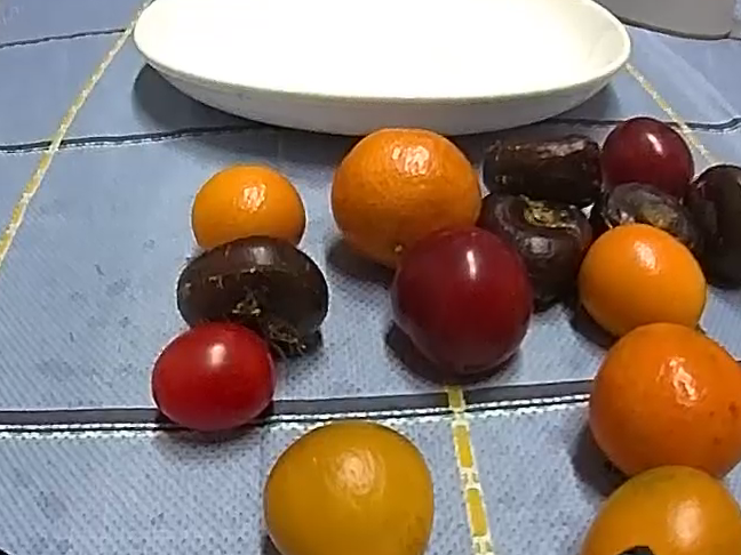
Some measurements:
If the empty white oval plate near (382, 38) were picked up and set down at the small red fruit near (213, 377), it would have traveled across the image to the left.
Pushing the empty white oval plate near (382, 38) to the small red fruit near (213, 377) moves it, in depth from the camera, closer
Toward the small red fruit near (213, 377), the empty white oval plate near (382, 38) must move in the image in this vertical direction: down.
